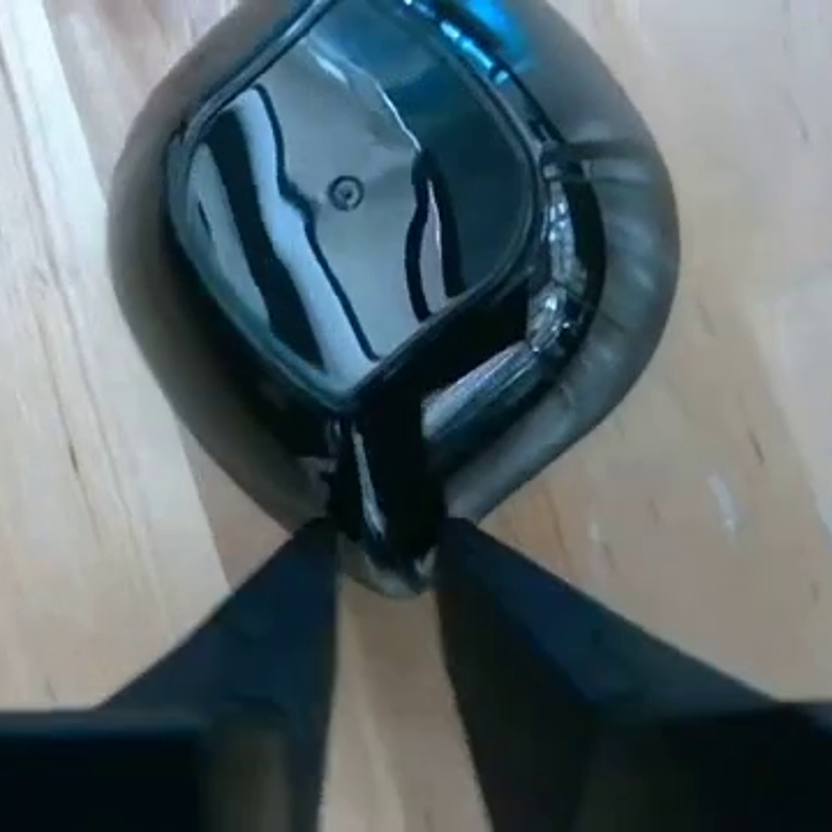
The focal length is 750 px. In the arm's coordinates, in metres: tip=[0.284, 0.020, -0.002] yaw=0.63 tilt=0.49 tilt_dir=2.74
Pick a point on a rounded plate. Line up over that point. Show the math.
Rounded plate: pixel (357, 220)
Where the gripper would land: (396, 543)
Error right in the picture ≈ -0.002 m
Error up in the picture ≈ 0.042 m
Picture right, in the arm's axes = (cos(yaw), sin(yaw)) = (cos(0.63), sin(0.63)) = (0.808, 0.589)
Picture up, in the arm's axes = (-sin(yaw), cos(yaw)) = (-0.589, 0.808)
Move = error right × picture right + error up × picture up = -0.002 × (0.808, 0.589) + 0.042 × (-0.589, 0.808) = (-0.026, 0.033) m
Target = tip + move = (0.284, 0.020) + (-0.026, 0.033) = (0.258, 0.053) m
Distance to move = √((-0.026)² + 0.033²) = 0.042 m
Lined up to begin with (within 0.02 m)? 0.042 ≥ 0.02, so no
